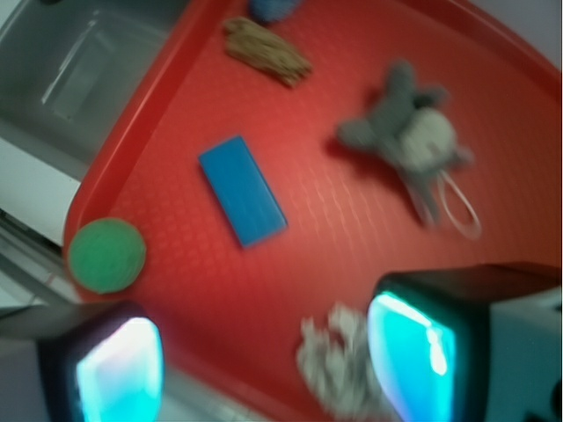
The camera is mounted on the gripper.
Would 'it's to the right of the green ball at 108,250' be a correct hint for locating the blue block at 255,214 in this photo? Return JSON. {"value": "yes"}
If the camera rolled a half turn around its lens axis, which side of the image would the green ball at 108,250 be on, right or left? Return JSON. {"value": "right"}
